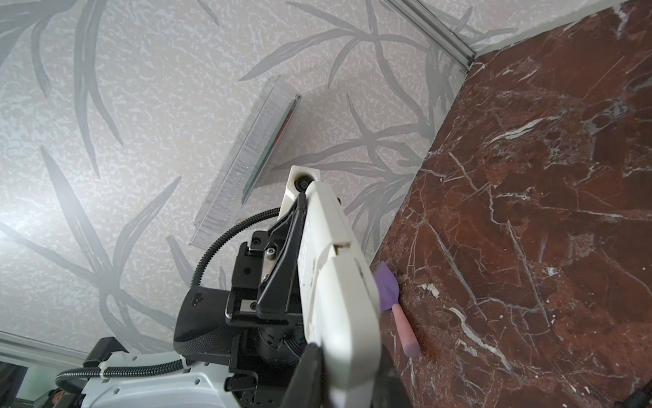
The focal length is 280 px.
Q: So how far away from us is point (216, 121) in this picture (mm)?
A: about 629 millimeters
Q: Compute the norm of the vector from point (597, 291) to point (536, 136). I need it in mm.
A: about 226 millimeters
Q: Say which is nearer to the lens: point (597, 291) or point (311, 78).
A: point (597, 291)
Q: Compute the depth of point (134, 311) in camera coordinates. I need it in mm.
A: about 681 millimeters
Q: How distant is point (311, 78) from point (134, 311) (mm)?
A: about 651 millimeters
Q: What depth would a depth sensor at the camera report for point (436, 102) (mm)?
A: about 717 millimeters
Q: Report the point-to-point distance between point (436, 102) and point (216, 121). I need it in mm.
A: about 548 millimeters
Q: Pick the nearer of point (536, 136) and point (362, 307).
A: point (362, 307)
